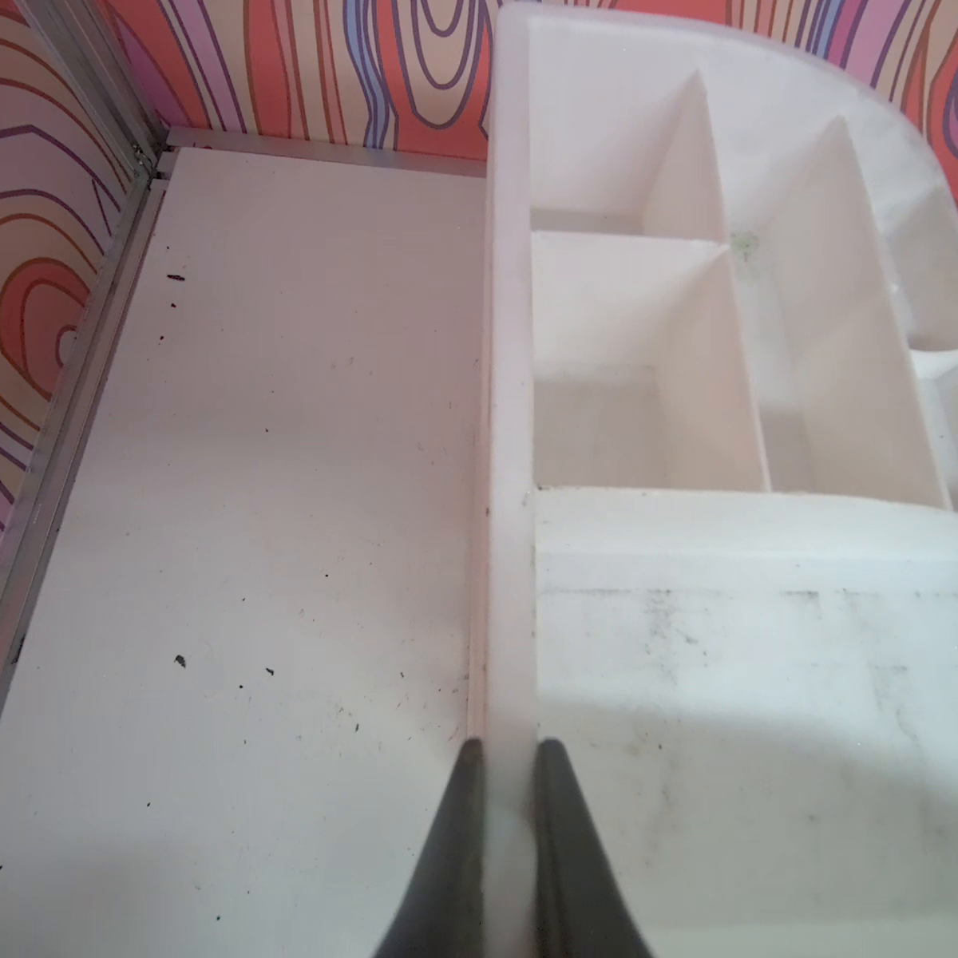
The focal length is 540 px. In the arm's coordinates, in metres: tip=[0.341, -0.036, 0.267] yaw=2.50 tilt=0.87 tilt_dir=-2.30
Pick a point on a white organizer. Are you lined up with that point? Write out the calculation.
White organizer: at (775, 664)
Spot straight below the gripper: (508, 773)
Error right in the image ≈ 0.083 m
Error up in the image ≈ 0.021 m
Image right, in the arm's axes = (cos(yaw), sin(yaw)) = (cos(2.50), sin(2.50)) = (-0.801, 0.598)
Image up, in the arm's axes = (-sin(yaw), cos(yaw)) = (-0.598, -0.801)
Move = error right · image right + error up · image up = 0.083 · (-0.801, 0.598) + 0.021 · (-0.598, -0.801) = (-0.079, 0.033) m
Goal = tip + move = (0.341, -0.036) + (-0.079, 0.033) = (0.262, -0.003) m
Distance to move = √((-0.079)² + 0.033²) = 0.086 m
Lined up (within 0.02 m)? 0.086 ≥ 0.02, so no
